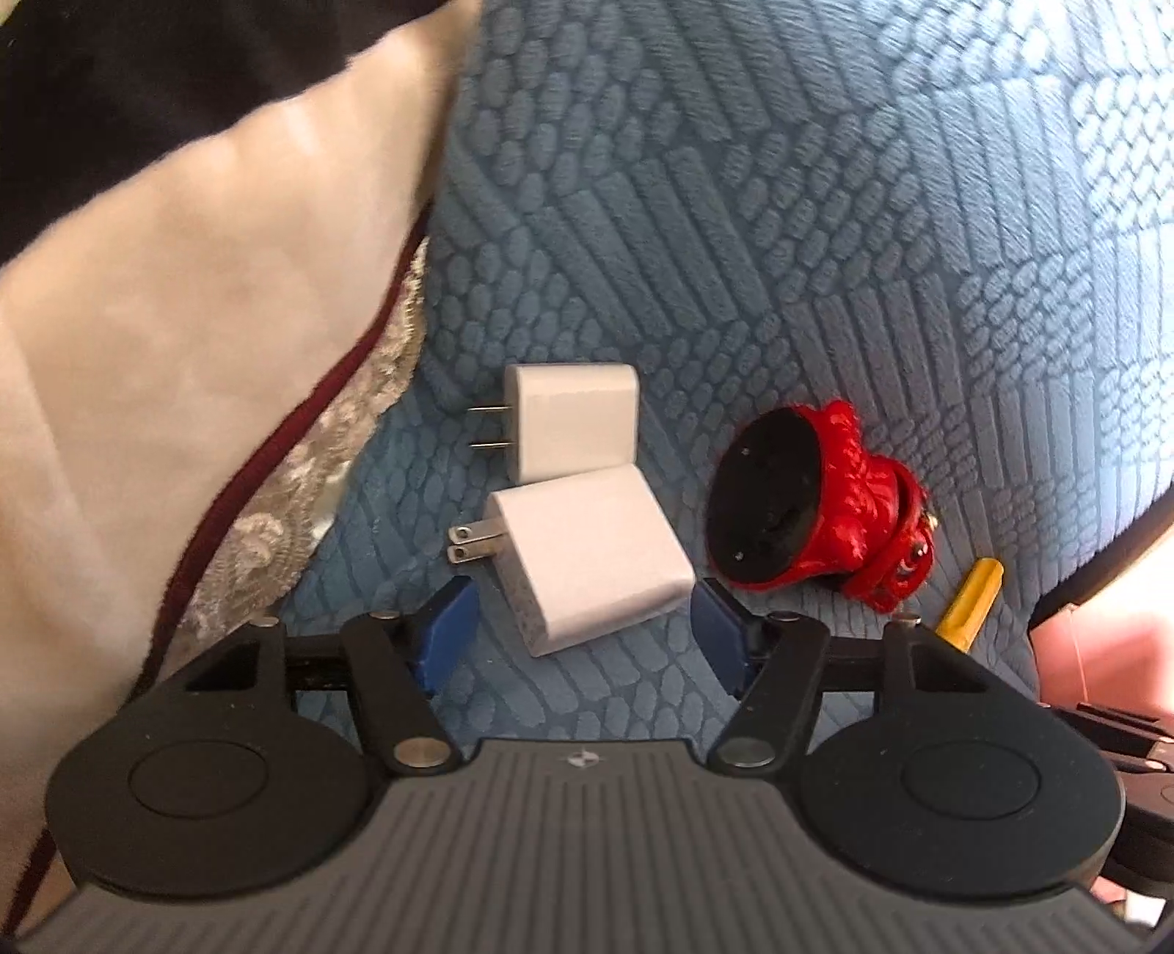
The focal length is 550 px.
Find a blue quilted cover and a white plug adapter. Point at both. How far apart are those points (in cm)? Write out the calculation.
Blue quilted cover: at (915, 210), depth ≈ 12.9 cm
White plug adapter: at (588, 558), depth ≈ 15.1 cm
Gap across the image ≈ 14.1 cm
Depth gap = 15.1 - 12.9 = 2.2 cm
Straight-line distance = sqrt(gap across the image^2 + depth gap^2) = sqrt(14.1^2 + 2.2^2) = 14.3 cm
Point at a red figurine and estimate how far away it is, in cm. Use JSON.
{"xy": [800, 501], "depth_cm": 16.8}
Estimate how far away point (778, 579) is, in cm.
16.7
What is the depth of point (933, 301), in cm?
14.2
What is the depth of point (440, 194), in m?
0.13
